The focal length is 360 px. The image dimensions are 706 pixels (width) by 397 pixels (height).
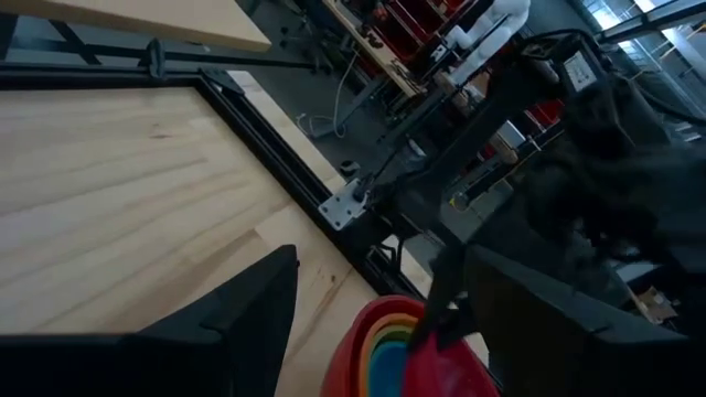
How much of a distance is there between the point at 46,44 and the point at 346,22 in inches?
64.19

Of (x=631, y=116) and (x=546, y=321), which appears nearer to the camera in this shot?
(x=546, y=321)

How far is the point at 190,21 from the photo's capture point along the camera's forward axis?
0.615 m

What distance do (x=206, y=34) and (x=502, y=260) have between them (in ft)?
2.302

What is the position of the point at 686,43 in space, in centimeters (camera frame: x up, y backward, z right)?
(145.3, -325.2, 303.6)

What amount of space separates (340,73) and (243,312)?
362.6 cm

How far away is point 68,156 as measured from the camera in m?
0.352

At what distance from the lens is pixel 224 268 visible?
0.399m

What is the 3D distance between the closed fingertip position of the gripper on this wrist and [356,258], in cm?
46.8

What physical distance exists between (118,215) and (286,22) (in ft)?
12.142

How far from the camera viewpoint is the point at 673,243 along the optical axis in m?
0.202

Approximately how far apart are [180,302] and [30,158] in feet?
0.624

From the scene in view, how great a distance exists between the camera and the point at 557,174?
0.269m

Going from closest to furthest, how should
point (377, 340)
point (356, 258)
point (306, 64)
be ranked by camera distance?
point (377, 340) < point (356, 258) < point (306, 64)

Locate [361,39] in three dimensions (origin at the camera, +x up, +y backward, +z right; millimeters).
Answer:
(1086, -2376, 38)

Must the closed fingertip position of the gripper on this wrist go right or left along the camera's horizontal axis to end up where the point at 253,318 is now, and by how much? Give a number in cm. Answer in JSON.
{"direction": "left", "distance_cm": 3.0}

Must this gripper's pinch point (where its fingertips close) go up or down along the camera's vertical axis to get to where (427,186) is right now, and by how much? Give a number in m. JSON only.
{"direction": "up", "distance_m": 0.041}

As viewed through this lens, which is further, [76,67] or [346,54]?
[346,54]

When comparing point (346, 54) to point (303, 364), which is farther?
point (346, 54)

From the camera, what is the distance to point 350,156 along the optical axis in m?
2.846

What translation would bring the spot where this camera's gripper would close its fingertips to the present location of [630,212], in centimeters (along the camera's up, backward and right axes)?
(1.3, -10.7, 15.8)

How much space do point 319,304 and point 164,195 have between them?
23.0 cm

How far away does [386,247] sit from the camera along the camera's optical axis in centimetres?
58.2

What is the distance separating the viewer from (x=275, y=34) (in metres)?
3.323

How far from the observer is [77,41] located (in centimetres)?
148.3

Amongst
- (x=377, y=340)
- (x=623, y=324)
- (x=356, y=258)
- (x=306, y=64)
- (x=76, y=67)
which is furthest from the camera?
(x=306, y=64)

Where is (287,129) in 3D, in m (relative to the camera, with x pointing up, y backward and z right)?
(0.140, -0.694, -0.133)
